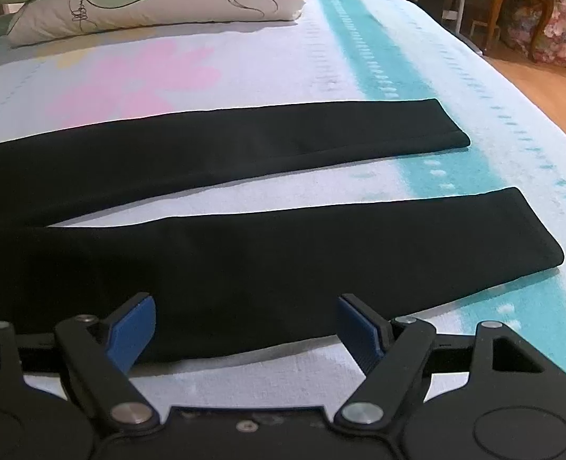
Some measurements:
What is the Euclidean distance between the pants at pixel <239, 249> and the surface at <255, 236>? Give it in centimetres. 1.7
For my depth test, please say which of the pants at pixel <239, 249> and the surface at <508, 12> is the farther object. surface at <508, 12>
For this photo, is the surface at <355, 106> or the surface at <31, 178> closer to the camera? surface at <31, 178>
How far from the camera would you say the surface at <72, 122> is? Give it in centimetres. 39.9
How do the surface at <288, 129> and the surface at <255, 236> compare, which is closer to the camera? surface at <255, 236>
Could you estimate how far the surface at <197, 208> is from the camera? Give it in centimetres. 30.4
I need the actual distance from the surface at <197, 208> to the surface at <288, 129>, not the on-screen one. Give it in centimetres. 13.5
